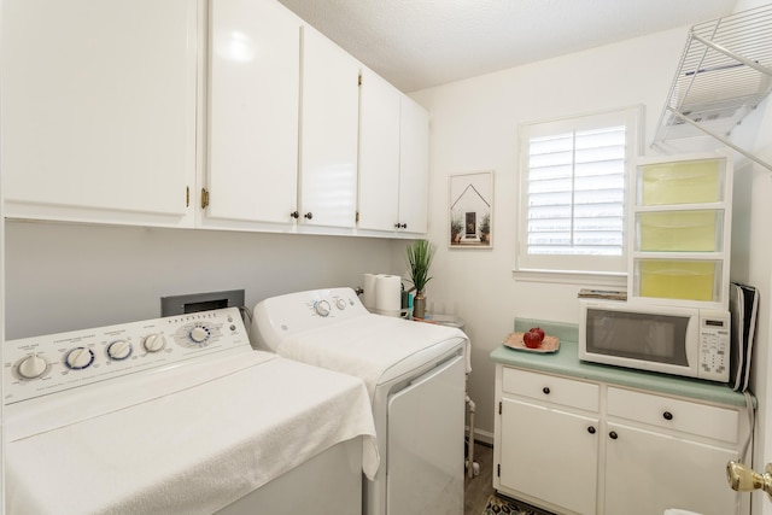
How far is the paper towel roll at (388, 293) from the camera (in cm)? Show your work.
Edge pixels: (388, 274), (387, 315)
Physical size ≈ 23.3 cm
Apparent size = √((388 - 387)² + (315 - 274)²) = 41 px
Focal length ≈ 370 px
Distance = focal length · physical size / apparent size = 370 · 23.3 / 41 = 210.3 cm
